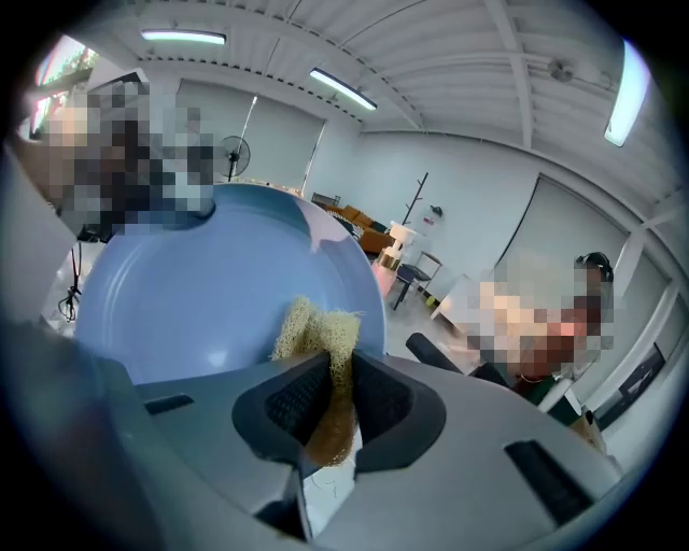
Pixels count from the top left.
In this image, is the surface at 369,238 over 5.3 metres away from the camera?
No.
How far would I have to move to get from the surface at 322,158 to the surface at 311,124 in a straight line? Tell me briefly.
Around 0.89 metres.
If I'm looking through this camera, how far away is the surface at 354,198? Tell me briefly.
The camera is 3.90 metres from the surface at 354,198.
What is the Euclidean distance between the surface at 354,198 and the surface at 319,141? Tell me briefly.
Somewhere around 1.70 metres.
